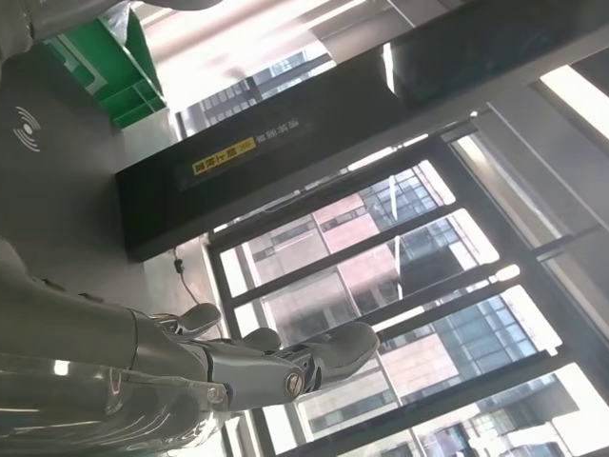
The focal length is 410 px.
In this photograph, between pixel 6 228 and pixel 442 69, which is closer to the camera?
pixel 6 228

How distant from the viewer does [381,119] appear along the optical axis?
54.4cm

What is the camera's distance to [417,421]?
8.828ft

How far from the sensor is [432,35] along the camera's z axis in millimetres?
585

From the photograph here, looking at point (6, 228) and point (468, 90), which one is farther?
point (468, 90)

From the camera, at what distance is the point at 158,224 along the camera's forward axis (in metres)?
0.53

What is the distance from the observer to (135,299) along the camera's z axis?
48.2cm

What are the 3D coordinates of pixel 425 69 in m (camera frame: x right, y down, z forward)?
(0.159, -0.212, 0.561)

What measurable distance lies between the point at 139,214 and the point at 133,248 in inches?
2.04

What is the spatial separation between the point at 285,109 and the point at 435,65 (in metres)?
0.21

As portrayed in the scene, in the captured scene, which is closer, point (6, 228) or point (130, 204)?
point (6, 228)

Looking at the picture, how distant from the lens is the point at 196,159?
1.859 ft

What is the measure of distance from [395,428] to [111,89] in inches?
107.09

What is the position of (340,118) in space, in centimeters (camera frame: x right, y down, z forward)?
(4.6, -14.8, 55.8)

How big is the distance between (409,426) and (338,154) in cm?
264.5

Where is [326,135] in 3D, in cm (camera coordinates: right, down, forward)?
(2.8, -12.3, 55.0)

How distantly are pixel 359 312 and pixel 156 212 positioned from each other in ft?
8.80

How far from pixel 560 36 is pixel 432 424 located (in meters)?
2.66

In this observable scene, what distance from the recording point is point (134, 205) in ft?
1.81

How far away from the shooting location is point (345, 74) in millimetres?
591

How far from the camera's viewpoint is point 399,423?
271.3 centimetres
